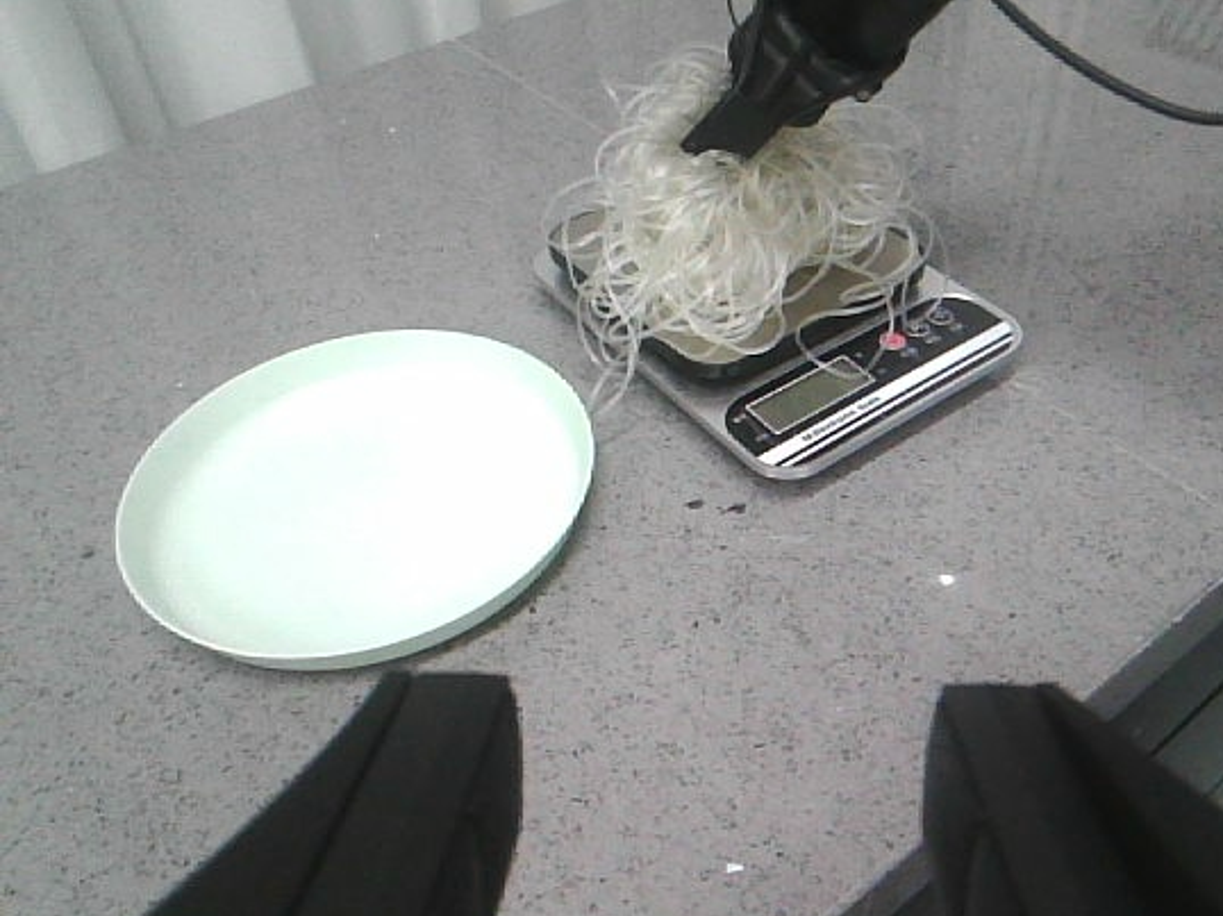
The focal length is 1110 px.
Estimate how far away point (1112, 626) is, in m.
0.40
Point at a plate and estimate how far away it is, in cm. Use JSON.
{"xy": [353, 501], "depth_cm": 45.2}
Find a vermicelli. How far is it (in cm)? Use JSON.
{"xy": [728, 214], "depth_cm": 45.7}
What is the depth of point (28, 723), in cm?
38.9
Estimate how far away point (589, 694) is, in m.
0.39
